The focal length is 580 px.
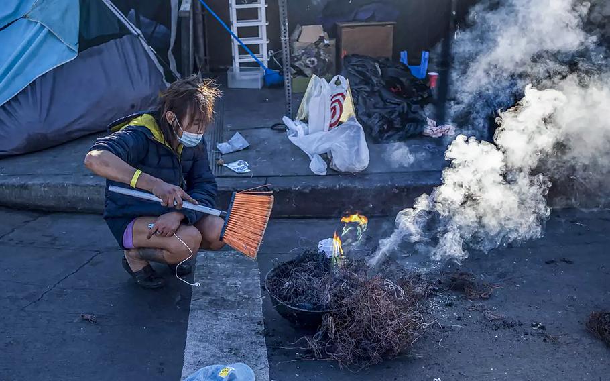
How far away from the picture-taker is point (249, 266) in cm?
460

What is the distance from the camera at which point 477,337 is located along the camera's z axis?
375 centimetres

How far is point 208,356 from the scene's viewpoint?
11.5 ft

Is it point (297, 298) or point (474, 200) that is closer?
point (297, 298)

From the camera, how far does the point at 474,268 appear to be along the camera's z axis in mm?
4594

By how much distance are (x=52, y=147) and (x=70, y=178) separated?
0.98 meters

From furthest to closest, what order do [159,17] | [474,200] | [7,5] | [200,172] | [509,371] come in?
1. [159,17]
2. [7,5]
3. [474,200]
4. [200,172]
5. [509,371]

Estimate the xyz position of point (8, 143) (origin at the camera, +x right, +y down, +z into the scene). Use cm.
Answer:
(-305, -49, 599)

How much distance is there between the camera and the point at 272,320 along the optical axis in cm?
390

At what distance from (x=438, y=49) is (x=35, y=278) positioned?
276 inches

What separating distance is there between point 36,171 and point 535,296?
15.3ft

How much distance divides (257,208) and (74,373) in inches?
57.9

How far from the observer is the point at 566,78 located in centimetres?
569

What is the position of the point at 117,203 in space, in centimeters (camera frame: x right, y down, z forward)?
(-127, 9, 394)

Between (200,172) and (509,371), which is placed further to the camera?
(200,172)

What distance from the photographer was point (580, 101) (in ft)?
18.4

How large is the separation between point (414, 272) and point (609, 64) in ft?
10.4

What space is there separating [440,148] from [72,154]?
3.93 metres

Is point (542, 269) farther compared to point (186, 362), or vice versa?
point (542, 269)

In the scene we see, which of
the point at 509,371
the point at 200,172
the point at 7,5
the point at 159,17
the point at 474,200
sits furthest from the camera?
the point at 159,17

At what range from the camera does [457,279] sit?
14.2 ft

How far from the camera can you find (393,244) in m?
5.00

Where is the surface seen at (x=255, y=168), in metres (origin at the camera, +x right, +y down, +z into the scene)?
(-0.50, -0.23, 5.92)
